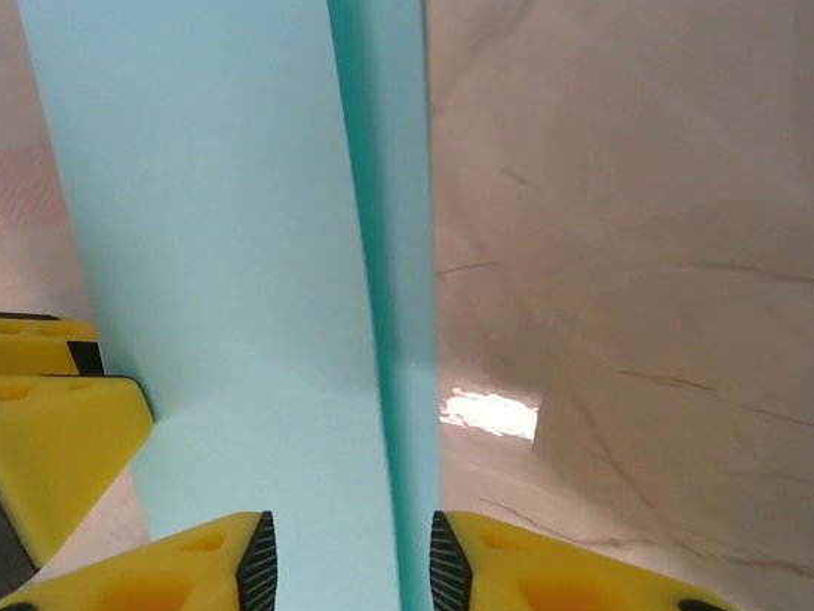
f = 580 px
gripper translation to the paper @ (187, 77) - Left by 31 mm / up by 65 mm / forward by 50 mm
